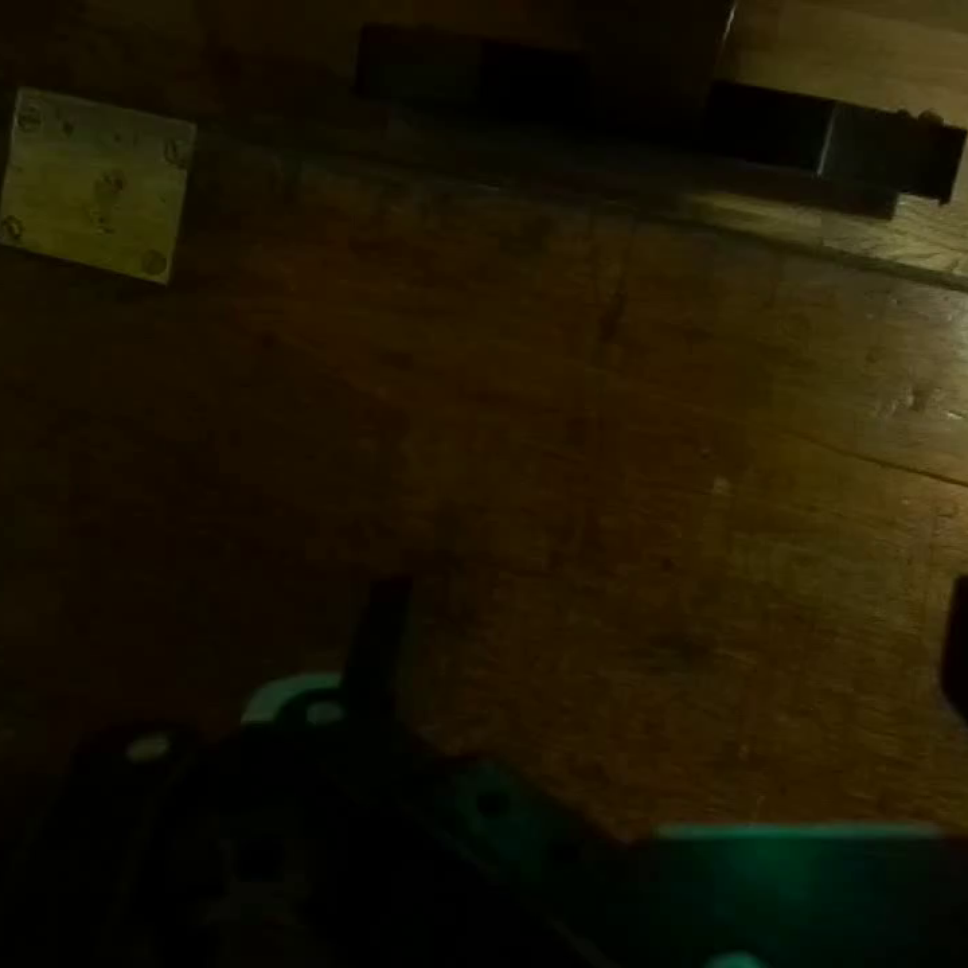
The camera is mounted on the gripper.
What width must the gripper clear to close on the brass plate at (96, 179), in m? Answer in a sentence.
The brass plate at (96, 179) is approximately 0.08 meters in width.
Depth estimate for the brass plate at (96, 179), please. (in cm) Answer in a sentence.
The camera sees the brass plate at (96, 179) at a depth of 41 centimeters.
